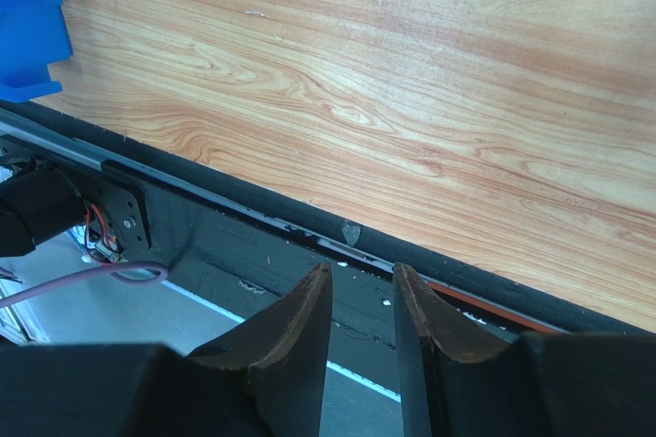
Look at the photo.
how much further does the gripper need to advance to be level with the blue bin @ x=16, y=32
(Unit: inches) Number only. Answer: 7.7
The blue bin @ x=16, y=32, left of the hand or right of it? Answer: left
